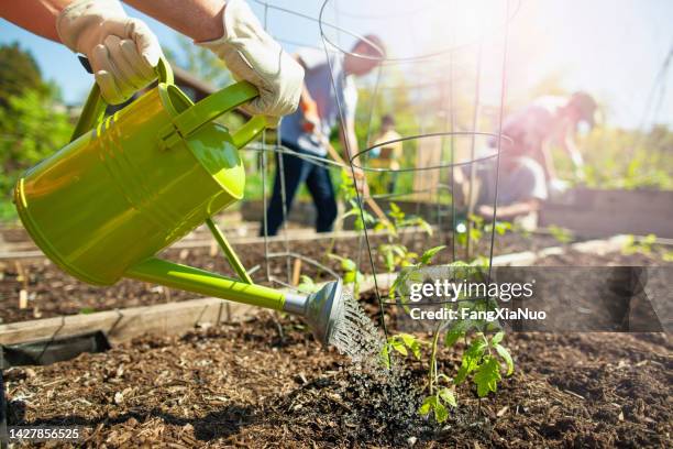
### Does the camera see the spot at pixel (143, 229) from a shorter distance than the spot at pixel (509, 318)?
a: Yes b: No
a

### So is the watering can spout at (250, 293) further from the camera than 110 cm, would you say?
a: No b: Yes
a

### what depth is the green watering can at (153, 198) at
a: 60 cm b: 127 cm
a

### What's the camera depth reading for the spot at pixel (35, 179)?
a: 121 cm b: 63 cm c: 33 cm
b

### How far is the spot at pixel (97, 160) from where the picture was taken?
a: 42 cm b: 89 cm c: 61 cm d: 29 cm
c

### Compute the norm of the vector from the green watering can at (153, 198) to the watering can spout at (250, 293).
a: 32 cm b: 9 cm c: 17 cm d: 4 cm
c

